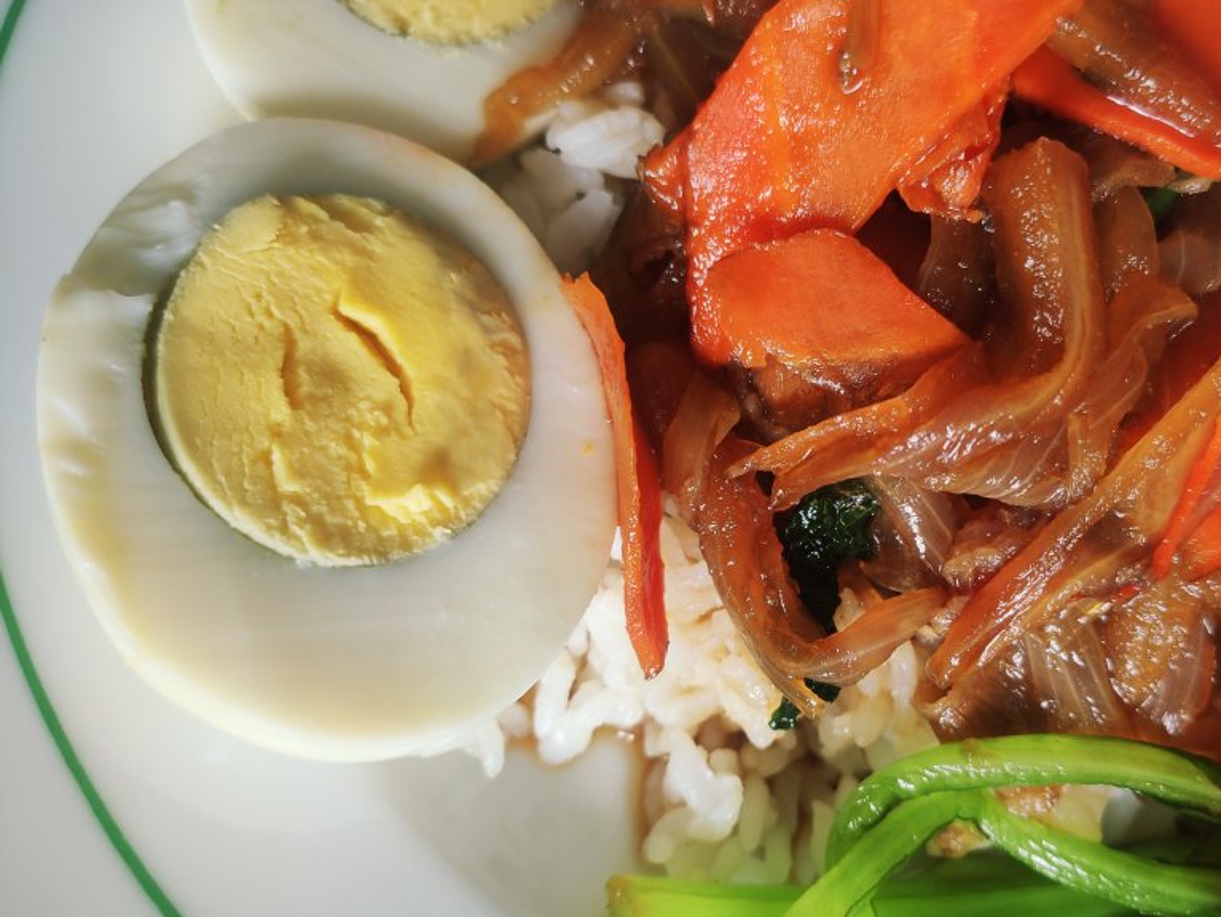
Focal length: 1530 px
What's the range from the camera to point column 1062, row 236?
approx. 11.4 centimetres
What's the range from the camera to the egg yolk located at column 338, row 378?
approx. 11.0 centimetres
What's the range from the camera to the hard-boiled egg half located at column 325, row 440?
approx. 10.9 centimetres
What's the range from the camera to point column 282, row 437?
approx. 10.8 centimetres
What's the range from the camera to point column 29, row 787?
approx. 11.0 centimetres
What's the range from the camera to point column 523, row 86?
approx. 12.9 centimetres
